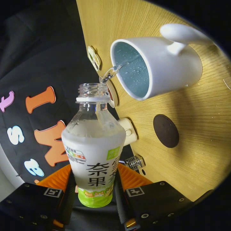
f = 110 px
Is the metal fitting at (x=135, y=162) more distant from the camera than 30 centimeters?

Yes.

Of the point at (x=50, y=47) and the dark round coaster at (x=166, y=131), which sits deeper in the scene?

The point at (x=50, y=47).

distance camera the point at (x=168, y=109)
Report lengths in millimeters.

~223 millimeters.

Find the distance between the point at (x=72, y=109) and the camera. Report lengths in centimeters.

~68.7 centimeters.

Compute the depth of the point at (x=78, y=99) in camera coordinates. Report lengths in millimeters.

~85 millimeters.

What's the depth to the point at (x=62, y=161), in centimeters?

~66.1 centimeters.

